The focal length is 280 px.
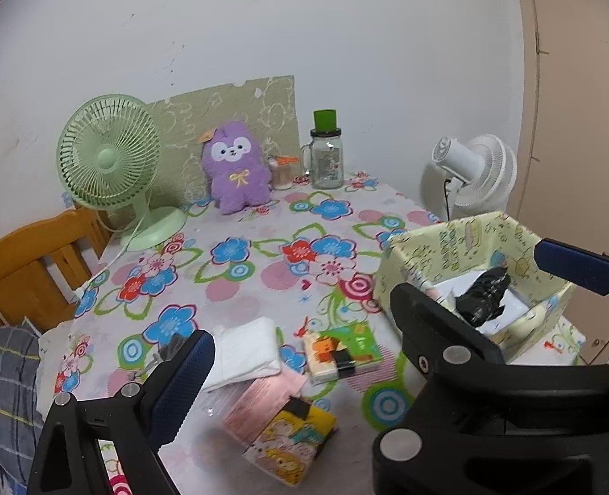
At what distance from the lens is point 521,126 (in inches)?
34.42

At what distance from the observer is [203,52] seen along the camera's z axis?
0.505 m

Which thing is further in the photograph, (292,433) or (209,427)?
(209,427)

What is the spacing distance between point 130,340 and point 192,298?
0.115 m

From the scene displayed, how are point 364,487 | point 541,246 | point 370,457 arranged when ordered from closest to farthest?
point 541,246
point 364,487
point 370,457

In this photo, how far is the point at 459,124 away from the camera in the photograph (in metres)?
0.829

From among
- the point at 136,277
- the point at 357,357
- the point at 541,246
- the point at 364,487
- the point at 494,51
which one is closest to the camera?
the point at 541,246

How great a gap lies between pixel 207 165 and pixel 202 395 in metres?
0.495

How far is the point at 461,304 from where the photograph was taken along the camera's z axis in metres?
0.261

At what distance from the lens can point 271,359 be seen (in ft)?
0.766

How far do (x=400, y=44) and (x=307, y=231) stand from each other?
26.06 inches

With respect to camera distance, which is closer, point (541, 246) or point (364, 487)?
point (541, 246)

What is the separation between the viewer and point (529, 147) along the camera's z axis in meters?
0.870

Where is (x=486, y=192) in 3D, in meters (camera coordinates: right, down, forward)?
(0.539, -0.169, 0.678)

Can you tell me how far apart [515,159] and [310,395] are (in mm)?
859

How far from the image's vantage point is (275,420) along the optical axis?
0.662 feet

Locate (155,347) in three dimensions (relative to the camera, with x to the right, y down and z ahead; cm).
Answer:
(-19.4, 12.7, 30.1)

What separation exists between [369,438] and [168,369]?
0.200 m

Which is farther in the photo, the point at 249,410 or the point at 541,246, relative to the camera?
the point at 249,410

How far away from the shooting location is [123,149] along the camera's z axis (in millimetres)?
379

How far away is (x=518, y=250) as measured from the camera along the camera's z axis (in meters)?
0.277

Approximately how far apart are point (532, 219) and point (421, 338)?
4.539ft

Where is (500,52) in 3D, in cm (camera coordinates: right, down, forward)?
(78.5, -81.9, 69.3)
